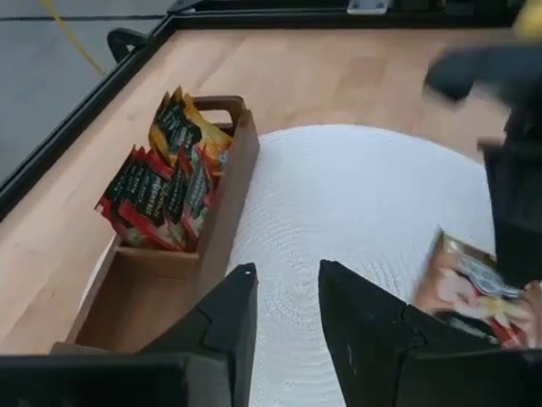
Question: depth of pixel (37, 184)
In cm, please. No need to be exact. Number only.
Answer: 40

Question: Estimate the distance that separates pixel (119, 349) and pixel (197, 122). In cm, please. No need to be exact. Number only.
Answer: 19

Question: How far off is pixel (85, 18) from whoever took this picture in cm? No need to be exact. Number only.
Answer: 297

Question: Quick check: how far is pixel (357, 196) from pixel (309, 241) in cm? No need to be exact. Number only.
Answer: 6

